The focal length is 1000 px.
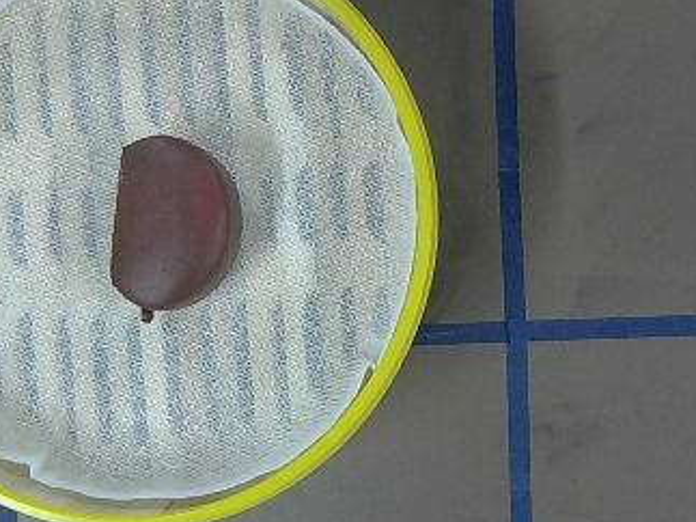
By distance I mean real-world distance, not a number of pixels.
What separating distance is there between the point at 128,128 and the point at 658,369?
0.269 m

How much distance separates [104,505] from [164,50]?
196mm

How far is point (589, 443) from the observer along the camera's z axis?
46.5cm

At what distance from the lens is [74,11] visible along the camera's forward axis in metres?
0.436

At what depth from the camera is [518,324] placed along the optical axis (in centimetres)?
46.8

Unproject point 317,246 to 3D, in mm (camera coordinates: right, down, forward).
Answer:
(-13, -6, 447)

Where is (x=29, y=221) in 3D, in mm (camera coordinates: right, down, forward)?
(-141, -18, 450)

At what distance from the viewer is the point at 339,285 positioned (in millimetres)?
445

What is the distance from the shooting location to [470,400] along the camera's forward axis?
46.9 cm

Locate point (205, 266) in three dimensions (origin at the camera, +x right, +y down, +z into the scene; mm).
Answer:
(-58, 2, 410)

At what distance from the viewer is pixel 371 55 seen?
1.291 feet

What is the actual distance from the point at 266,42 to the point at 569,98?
0.474 ft

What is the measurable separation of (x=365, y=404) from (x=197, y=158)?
124 millimetres

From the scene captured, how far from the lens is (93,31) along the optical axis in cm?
44.3

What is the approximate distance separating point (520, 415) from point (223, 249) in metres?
0.162

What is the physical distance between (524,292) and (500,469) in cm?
8.4

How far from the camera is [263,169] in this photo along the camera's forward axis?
1.473 feet

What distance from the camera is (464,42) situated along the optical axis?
47.1 cm
